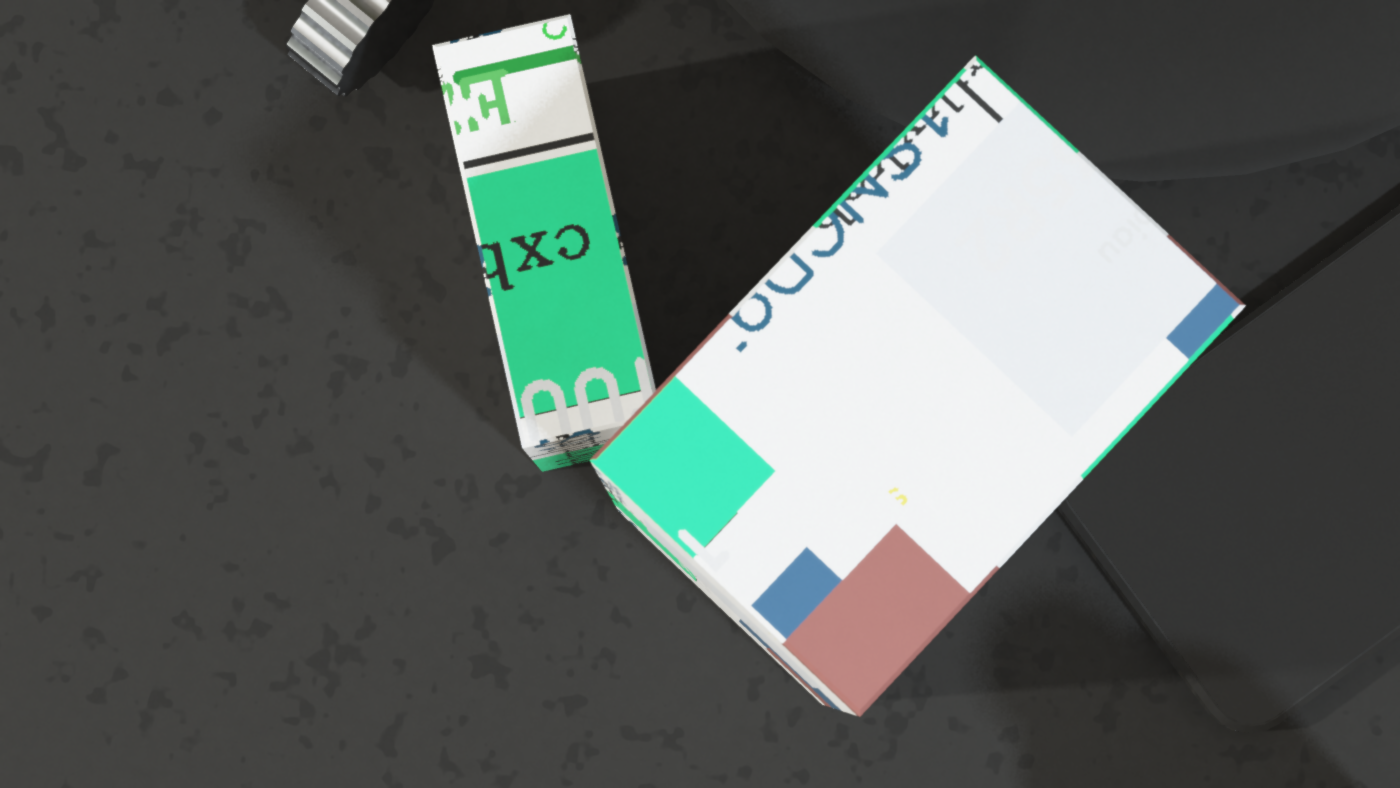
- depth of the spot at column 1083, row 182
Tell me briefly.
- Approximately 0.494 m.
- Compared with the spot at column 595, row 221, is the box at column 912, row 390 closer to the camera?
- yep
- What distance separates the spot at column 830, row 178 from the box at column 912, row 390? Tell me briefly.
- Close to 0.175 m.
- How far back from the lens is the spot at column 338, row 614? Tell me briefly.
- Around 0.650 m.
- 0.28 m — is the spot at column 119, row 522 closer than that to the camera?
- nope
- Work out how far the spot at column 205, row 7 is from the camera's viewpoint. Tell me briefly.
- 0.663 m, roughly.
